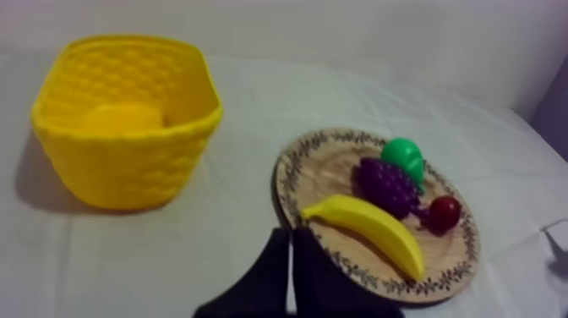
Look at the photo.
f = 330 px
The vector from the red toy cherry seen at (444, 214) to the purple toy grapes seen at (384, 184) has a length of 0.104 m.
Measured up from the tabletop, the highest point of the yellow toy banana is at 0.038 m.
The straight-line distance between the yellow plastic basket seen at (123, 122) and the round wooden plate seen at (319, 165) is 0.287 m.
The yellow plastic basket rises 0.113 m from the tabletop.
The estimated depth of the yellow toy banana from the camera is 0.358 m.
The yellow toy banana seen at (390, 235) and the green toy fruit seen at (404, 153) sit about 0.150 m from each other.
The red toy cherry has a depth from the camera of 0.412 m.
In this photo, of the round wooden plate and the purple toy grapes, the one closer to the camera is the purple toy grapes.
